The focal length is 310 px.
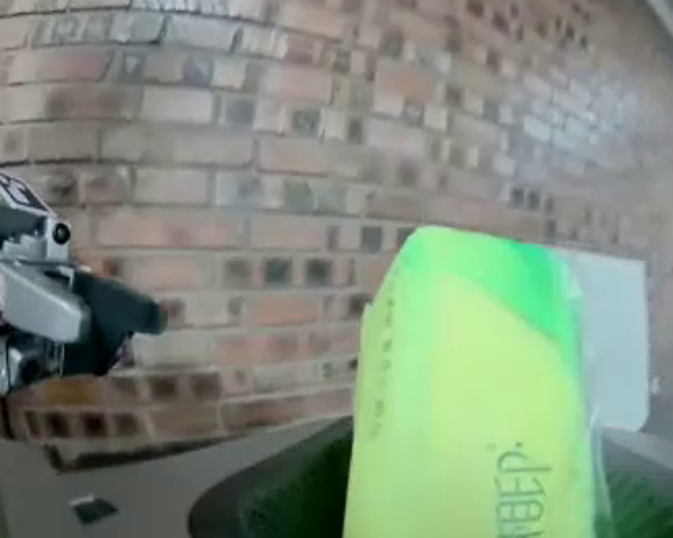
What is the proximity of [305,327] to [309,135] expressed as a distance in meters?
0.33

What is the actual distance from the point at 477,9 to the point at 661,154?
1124 millimetres

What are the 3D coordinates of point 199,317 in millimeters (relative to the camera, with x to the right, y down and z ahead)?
(-222, 75, 525)

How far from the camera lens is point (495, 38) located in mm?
574

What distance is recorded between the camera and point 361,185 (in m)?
0.56

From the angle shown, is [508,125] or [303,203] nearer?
[303,203]

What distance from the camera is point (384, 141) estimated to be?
556 mm

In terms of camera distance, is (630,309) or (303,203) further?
(303,203)

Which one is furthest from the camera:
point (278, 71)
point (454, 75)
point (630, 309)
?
point (454, 75)

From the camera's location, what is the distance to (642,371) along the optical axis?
196 millimetres

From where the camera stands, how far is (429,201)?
0.59 metres

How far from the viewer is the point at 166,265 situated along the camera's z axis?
505 mm

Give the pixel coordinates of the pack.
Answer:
(479, 516)

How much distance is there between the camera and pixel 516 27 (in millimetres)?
581

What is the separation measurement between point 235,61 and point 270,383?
536 millimetres

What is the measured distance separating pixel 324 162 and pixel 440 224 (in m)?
0.26

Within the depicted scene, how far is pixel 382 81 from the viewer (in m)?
0.54

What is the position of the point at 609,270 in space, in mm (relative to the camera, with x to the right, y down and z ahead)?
(238, 0, 206)
